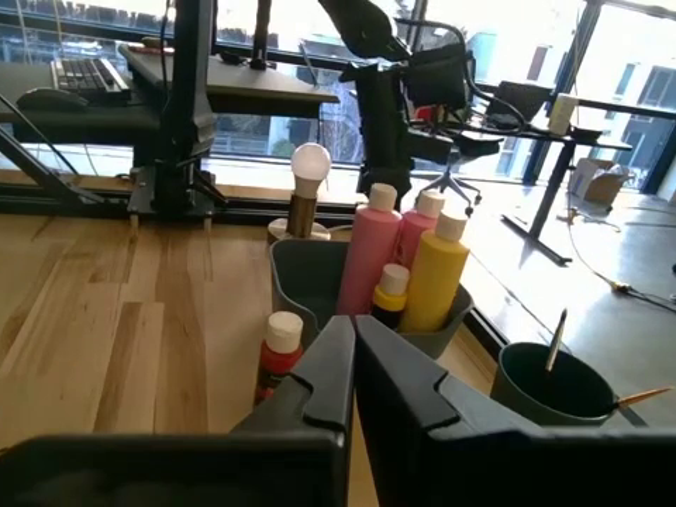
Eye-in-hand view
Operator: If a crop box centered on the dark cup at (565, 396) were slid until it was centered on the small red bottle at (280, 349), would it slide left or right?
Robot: Left.
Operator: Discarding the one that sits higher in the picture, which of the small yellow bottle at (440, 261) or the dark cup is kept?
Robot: The dark cup.
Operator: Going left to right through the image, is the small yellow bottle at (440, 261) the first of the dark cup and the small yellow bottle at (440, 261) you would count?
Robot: Yes.
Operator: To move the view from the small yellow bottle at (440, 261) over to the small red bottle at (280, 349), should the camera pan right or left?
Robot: Left.
